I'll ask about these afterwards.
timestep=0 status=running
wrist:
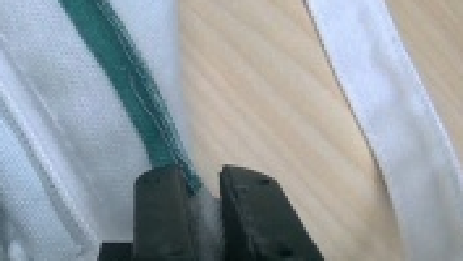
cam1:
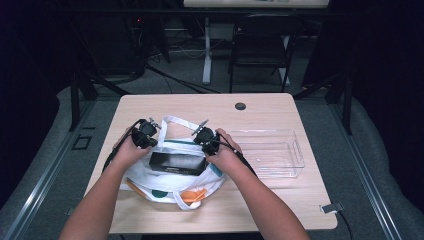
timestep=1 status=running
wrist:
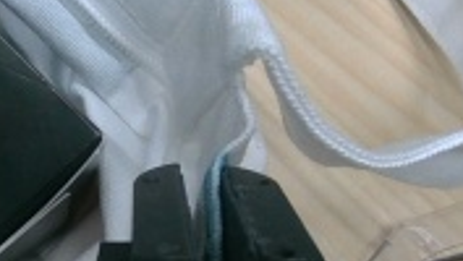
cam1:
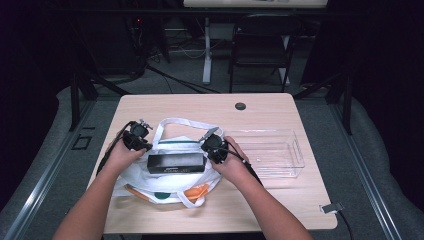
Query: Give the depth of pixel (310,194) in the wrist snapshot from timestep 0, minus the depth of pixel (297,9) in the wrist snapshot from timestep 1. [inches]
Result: -1.2
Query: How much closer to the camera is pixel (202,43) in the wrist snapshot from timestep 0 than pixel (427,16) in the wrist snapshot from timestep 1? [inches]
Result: 1.6
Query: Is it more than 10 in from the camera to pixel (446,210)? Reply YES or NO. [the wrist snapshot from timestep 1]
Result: NO
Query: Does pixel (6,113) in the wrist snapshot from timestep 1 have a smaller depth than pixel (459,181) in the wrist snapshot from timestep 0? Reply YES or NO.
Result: YES
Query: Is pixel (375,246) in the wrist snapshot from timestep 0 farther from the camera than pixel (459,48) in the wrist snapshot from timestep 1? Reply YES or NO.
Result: NO
